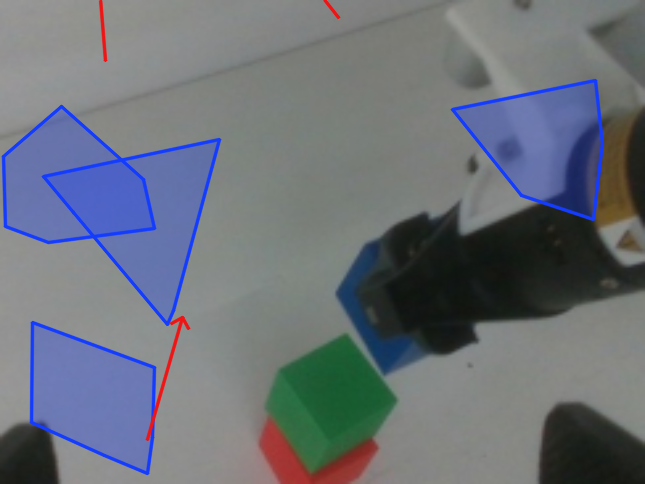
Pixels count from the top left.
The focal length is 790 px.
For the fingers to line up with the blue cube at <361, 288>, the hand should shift 3.2 centimetres to the right.
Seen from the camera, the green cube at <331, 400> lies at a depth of 42.2 centimetres.
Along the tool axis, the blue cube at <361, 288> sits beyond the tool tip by 22.4 centimetres.
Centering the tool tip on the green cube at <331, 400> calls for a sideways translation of 2.3 centimetres to the right.
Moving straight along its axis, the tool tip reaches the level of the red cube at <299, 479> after 30.0 centimetres.
